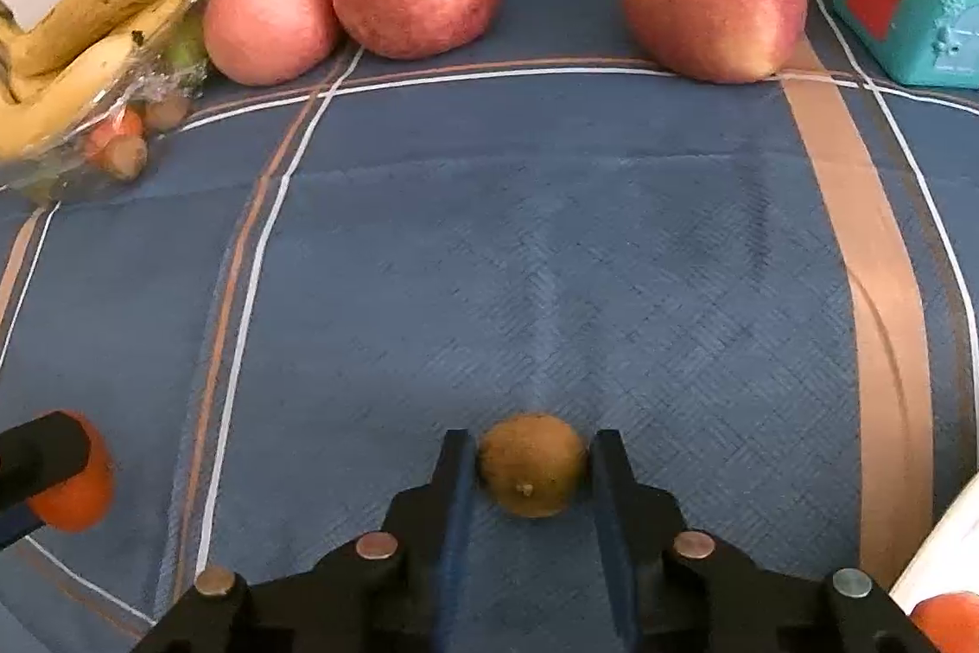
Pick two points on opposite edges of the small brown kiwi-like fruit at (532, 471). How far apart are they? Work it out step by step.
Real size ≈ 2.5 cm
Opposite edges: (532, 412), (532, 518)
Size in pixels = 518 - 412 = 106 px
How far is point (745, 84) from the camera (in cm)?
17.7
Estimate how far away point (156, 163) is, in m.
0.212
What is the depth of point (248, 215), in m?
0.181
